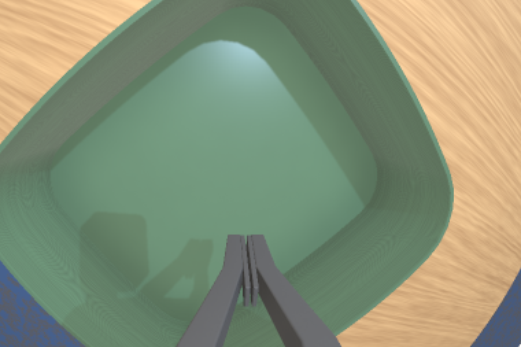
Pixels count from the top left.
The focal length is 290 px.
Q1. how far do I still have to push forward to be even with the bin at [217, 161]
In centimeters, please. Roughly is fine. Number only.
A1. 8

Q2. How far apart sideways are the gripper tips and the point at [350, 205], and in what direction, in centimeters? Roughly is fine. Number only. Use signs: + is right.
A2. 9

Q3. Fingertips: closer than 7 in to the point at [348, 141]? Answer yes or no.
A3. yes

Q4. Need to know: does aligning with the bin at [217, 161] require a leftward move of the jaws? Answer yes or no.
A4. yes

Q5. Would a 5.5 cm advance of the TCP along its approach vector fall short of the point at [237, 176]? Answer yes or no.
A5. yes

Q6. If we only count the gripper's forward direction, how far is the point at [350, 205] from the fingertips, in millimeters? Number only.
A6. 85

